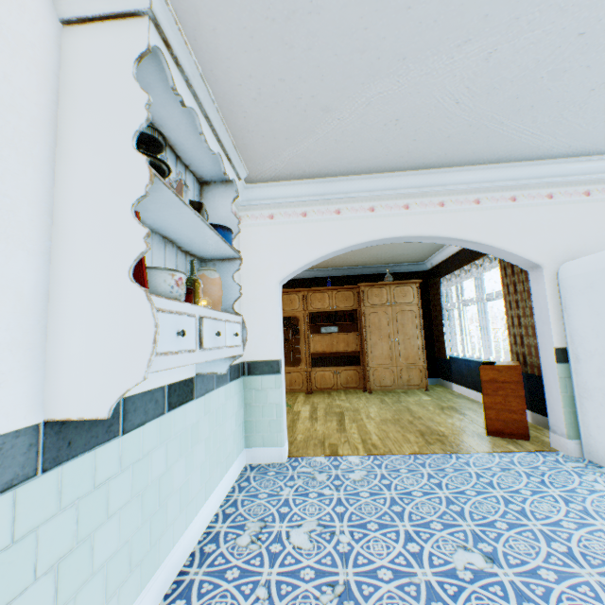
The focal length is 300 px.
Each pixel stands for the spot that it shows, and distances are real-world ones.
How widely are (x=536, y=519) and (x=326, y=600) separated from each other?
1641mm

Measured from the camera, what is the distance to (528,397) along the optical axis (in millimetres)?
4332

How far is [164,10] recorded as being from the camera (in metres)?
1.20

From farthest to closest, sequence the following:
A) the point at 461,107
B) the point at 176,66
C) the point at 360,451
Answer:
the point at 360,451, the point at 461,107, the point at 176,66

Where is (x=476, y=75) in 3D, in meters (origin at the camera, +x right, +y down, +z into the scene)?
(1.28, -1.66, 2.21)

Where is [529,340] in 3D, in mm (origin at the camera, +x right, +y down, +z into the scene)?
(3100, 522, 4125)

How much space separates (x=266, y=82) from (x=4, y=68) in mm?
1650

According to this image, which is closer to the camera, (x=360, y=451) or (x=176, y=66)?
(x=176, y=66)

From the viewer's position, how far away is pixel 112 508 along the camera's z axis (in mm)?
1311

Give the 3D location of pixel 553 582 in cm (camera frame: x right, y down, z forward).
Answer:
(134, 149, 161)

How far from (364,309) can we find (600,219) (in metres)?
4.40

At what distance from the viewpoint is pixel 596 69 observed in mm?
2215

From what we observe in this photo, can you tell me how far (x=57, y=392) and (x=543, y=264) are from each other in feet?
14.2

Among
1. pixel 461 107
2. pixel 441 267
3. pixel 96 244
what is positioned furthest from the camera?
pixel 441 267

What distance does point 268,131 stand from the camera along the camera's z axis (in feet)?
8.90

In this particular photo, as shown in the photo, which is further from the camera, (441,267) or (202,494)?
(441,267)

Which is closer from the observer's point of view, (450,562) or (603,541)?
(450,562)

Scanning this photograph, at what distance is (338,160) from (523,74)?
62.5 inches

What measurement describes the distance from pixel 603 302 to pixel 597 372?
0.69 metres

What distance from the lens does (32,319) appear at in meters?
1.00

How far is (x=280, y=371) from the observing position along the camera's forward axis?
137 inches

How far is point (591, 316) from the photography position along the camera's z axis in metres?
2.93

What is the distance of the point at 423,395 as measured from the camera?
6492mm
